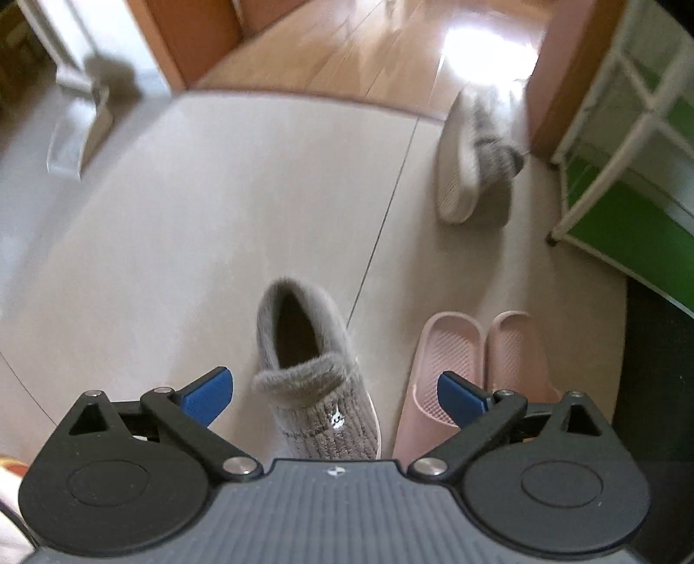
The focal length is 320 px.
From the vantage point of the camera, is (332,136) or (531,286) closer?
(531,286)

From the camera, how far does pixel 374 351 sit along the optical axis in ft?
1.291

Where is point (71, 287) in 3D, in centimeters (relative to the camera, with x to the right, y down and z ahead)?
(-51.2, -2.6, 46.1)

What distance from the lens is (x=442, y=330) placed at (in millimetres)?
389

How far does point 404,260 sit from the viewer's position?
0.427m

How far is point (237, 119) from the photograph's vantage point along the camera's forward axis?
21.38 inches

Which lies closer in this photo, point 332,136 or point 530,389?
point 530,389

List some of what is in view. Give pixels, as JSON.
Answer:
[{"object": "rack", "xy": [616, 165]}, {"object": "grey fuzzy slipper", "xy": [310, 382]}]

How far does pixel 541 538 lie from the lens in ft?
0.107

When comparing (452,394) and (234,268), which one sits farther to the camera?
(234,268)

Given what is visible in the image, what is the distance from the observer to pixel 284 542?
38mm

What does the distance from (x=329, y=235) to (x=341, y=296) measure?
0.305ft

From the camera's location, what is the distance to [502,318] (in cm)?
38.5

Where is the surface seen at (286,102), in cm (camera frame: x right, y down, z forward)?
(-10.4, -39.4, 54.8)

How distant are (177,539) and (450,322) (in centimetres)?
39.0

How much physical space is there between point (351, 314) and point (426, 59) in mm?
639

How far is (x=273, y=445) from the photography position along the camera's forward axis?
0.365 meters

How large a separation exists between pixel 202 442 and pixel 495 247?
0.456 m
